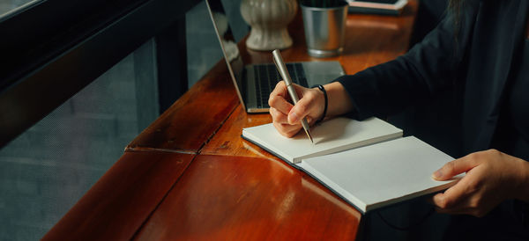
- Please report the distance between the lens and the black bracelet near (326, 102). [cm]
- About 91cm from the camera.
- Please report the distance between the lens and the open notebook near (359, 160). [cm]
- About 83cm from the camera.
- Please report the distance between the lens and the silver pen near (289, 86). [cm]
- About 88cm from the camera.
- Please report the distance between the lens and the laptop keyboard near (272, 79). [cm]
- About 109cm from the camera.
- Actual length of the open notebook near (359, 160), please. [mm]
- 263mm end to end.
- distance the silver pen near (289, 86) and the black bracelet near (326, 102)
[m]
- 0.06m
